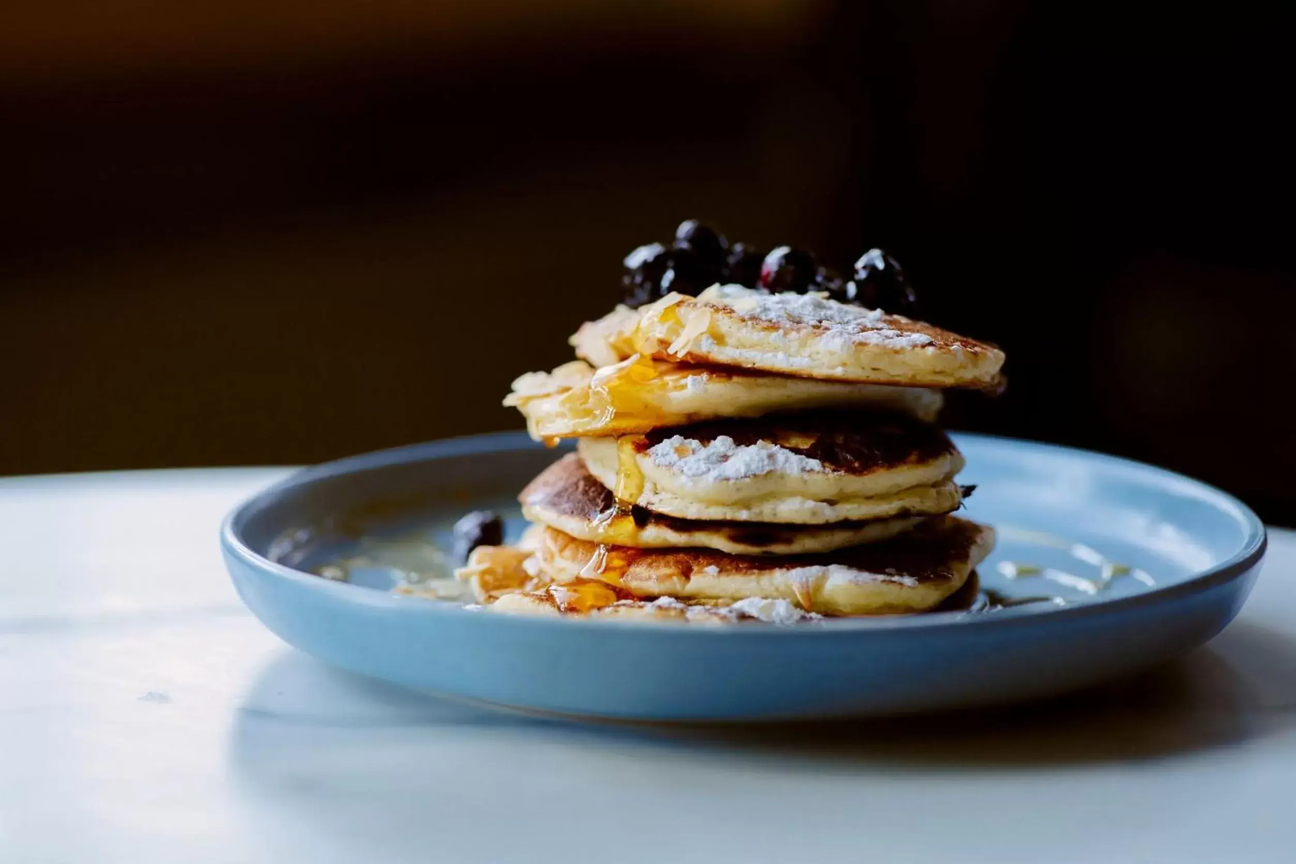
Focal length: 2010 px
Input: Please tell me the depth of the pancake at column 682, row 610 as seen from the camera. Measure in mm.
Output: 497 mm.
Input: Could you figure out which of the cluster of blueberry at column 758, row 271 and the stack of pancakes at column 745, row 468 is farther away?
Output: The cluster of blueberry.
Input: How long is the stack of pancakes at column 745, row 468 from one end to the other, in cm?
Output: 14.1 cm.
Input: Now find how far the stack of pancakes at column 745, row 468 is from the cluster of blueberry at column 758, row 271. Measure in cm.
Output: 10.6 cm.
